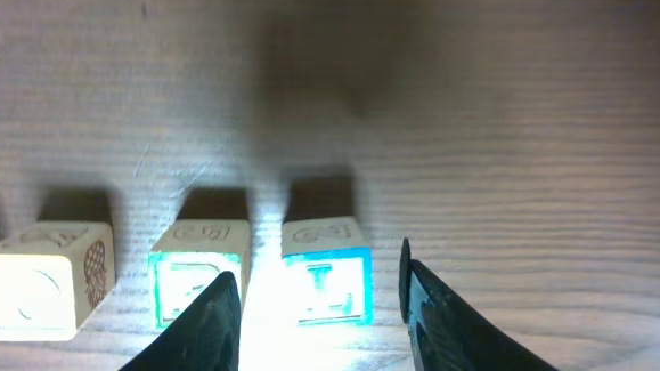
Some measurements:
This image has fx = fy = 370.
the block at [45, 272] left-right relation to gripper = Left.
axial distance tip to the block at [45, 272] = 0.8 inches.
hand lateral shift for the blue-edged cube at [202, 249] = Left: 1.4 inches.
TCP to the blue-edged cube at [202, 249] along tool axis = 1.1 inches.
